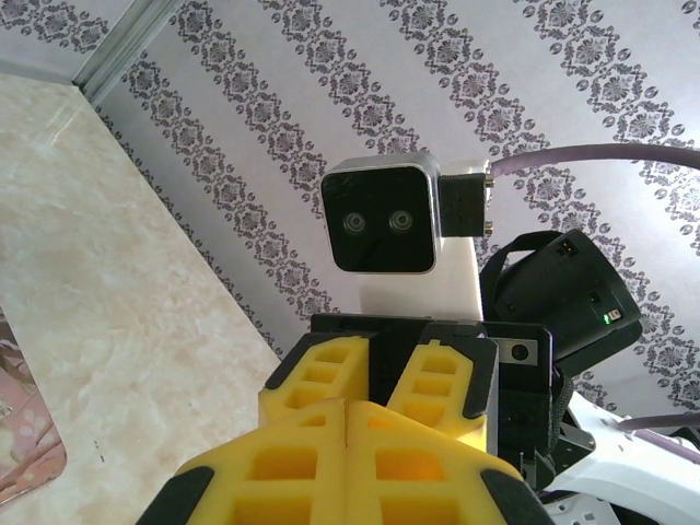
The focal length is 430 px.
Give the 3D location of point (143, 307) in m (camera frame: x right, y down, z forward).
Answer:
(-0.246, 0.052, 0.529)

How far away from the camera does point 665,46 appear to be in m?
0.53

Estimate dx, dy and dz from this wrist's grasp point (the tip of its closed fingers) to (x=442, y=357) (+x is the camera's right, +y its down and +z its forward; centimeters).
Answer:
(3.1, -0.6, 4.2)

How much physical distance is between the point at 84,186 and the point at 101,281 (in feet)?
0.51

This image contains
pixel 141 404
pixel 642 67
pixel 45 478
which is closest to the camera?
pixel 45 478

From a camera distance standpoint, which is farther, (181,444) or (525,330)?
(181,444)

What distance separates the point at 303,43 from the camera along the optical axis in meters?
0.65

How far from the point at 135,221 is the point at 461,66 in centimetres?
51.0

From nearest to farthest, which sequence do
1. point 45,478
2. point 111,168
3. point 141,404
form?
point 45,478, point 141,404, point 111,168

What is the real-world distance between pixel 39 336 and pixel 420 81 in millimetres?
562

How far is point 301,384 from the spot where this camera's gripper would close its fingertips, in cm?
3.9

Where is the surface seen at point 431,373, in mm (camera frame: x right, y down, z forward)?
(26, 32, 128)

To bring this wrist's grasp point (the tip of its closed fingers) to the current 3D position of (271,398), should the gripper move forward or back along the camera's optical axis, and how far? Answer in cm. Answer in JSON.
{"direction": "forward", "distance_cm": 3.2}

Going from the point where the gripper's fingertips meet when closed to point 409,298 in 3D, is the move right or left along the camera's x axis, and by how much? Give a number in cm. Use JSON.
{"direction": "right", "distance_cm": 2.6}

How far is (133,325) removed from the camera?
0.50 metres

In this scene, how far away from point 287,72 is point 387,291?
586 mm

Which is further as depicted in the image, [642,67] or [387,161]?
[642,67]

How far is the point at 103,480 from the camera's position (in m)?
0.38

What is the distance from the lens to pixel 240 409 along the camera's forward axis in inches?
22.04

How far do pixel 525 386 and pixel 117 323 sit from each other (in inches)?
18.05

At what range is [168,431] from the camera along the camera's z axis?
45.7 cm

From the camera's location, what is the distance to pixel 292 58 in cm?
65.7

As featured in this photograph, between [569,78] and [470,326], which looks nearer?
[470,326]

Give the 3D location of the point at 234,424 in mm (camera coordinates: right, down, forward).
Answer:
(-135, 198, 536)

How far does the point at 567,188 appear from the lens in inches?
23.55

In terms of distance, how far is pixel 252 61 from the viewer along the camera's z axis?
67.3 cm

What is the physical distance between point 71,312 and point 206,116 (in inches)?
15.87
